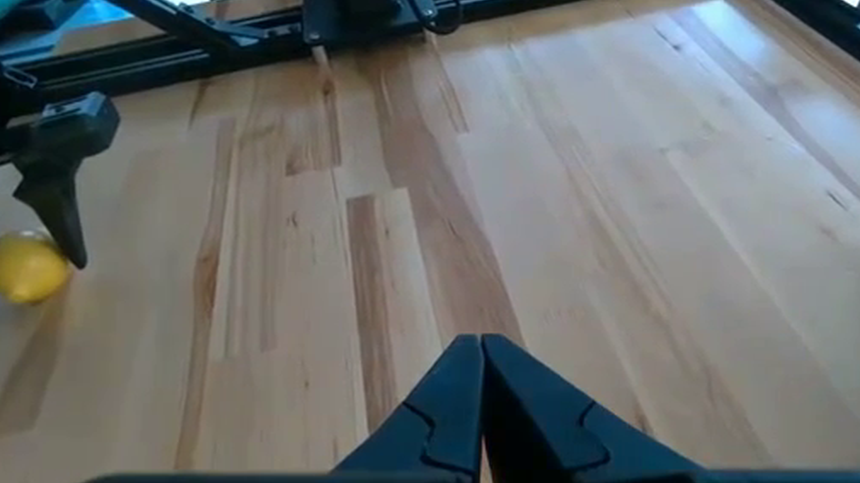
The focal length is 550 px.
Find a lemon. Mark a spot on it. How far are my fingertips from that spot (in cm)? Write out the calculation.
Where the fingertips would meet: pixel (488, 351), depth: about 10.9 cm
Lemon: pixel (24, 259), depth: about 33.8 cm
Ahead = object depth - fingertip depth = 33.8 - 10.9 = 22.9 cm
Right of the fingertips: about -26.5 cm
Down from the fingertips: about -1.7 cm
Distance = sqrt(ahead^2 + right^2 + down^2) = sqrt(22.9^2 + (-26.5)^2 + (-1.7)^2) = 35.1 cm
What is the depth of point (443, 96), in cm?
46.1
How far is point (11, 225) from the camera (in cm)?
41.7
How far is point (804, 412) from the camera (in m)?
0.25
